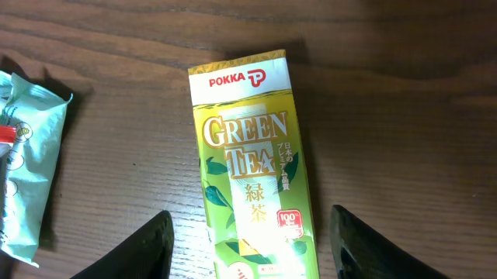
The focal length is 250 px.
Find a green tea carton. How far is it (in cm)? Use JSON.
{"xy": [252, 166], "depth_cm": 13.0}
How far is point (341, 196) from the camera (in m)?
0.163
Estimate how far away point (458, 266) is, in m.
0.156
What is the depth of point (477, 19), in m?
0.151
